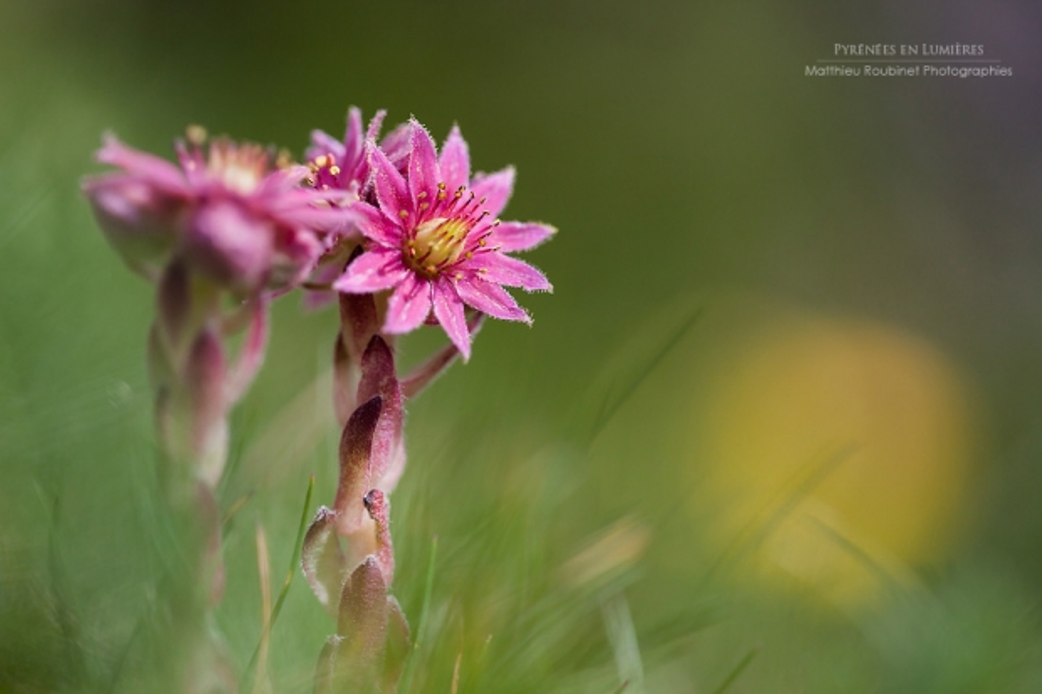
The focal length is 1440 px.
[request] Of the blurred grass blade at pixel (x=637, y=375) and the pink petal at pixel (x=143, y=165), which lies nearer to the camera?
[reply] the pink petal
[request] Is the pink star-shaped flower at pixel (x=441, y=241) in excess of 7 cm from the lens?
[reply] yes
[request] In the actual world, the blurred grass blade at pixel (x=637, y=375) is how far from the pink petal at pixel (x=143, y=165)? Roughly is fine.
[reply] about 7 cm
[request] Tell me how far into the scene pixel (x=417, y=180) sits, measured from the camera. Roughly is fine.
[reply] about 14 cm
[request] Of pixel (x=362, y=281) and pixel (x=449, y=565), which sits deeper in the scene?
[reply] pixel (x=449, y=565)
